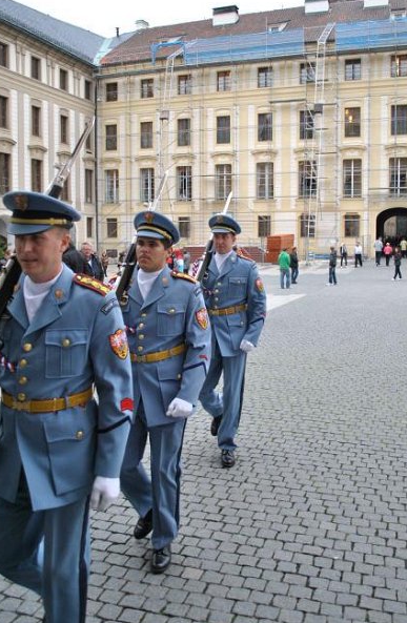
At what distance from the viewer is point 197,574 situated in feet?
12.4

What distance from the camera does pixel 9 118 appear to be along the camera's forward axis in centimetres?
3952

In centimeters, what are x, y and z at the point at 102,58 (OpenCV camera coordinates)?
(-780, -1957, 4985)

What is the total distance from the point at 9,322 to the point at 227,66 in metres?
45.9

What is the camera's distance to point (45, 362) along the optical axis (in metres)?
2.80

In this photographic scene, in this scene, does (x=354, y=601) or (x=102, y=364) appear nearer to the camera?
(x=102, y=364)

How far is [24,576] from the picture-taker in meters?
2.95

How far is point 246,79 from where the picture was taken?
4513cm

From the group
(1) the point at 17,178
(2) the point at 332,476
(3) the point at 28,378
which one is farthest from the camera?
(1) the point at 17,178

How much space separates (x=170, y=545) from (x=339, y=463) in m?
2.05

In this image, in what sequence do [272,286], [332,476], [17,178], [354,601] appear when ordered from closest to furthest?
1. [354,601]
2. [332,476]
3. [272,286]
4. [17,178]

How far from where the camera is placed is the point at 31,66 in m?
41.3

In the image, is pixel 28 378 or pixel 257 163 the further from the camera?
pixel 257 163

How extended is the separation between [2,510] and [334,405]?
521 centimetres

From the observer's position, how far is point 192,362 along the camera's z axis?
13.1ft

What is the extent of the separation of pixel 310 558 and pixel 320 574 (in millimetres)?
188

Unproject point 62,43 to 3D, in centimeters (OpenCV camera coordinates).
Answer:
(-977, -1858, 4476)

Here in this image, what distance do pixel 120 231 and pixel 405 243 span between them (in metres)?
20.7

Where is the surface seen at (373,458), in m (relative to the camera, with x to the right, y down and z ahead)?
(1.48, 1.28, 5.69)

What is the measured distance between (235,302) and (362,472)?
181 centimetres

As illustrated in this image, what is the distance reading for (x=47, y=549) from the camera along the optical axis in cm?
281

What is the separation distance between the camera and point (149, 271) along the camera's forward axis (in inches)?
162

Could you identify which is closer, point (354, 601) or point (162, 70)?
point (354, 601)
